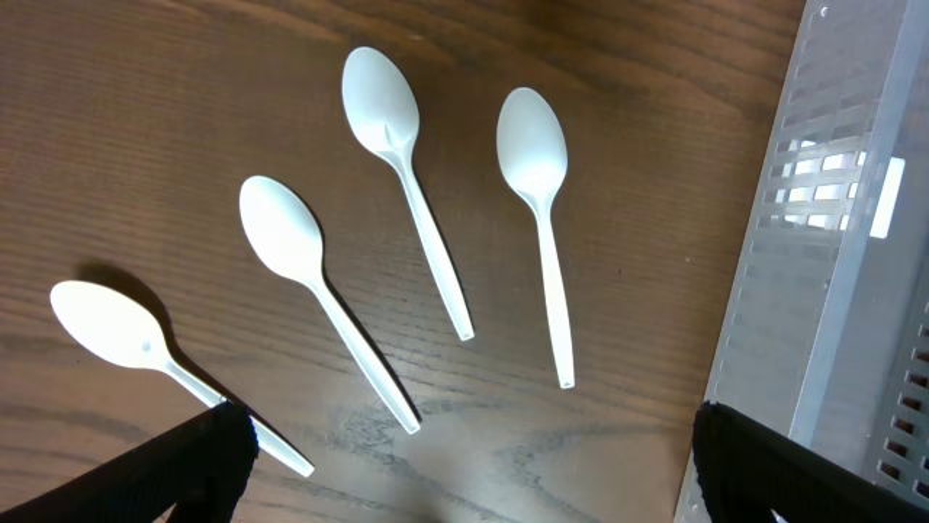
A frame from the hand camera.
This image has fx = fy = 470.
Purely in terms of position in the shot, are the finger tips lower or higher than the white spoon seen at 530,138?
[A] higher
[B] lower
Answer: B
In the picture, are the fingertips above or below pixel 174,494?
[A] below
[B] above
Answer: B
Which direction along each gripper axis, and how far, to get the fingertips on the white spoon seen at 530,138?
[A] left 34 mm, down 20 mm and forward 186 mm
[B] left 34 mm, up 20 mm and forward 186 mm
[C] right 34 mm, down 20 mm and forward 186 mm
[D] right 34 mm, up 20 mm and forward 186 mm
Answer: D
